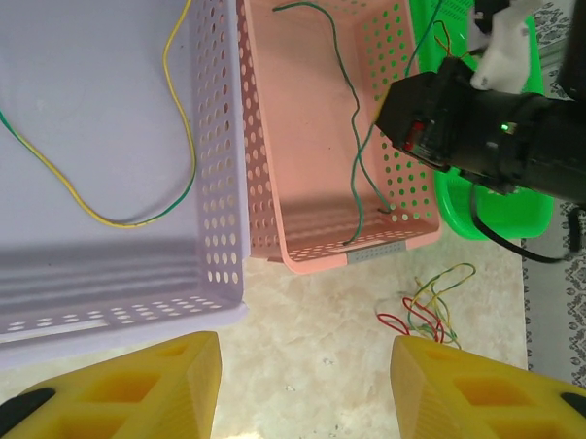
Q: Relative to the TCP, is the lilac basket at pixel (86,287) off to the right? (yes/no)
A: no
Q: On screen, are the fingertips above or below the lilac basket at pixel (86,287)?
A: below
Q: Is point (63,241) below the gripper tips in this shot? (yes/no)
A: no
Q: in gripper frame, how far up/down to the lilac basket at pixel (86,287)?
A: 0.107m down
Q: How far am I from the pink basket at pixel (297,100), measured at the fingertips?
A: 0.364m
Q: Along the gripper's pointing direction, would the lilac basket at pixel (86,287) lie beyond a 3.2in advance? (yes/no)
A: yes
